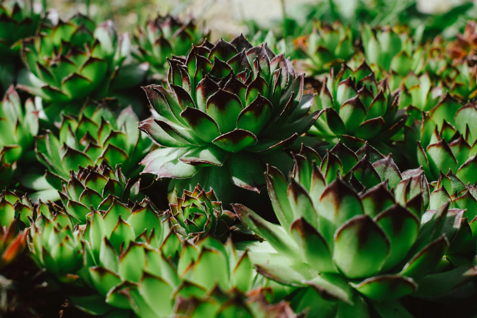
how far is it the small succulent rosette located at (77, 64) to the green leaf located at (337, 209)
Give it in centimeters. 20.3 cm
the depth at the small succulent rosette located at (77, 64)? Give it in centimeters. 34.1 cm
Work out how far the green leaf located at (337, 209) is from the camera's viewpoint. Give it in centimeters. 21.8 cm
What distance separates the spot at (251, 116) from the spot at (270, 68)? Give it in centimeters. 3.5 cm
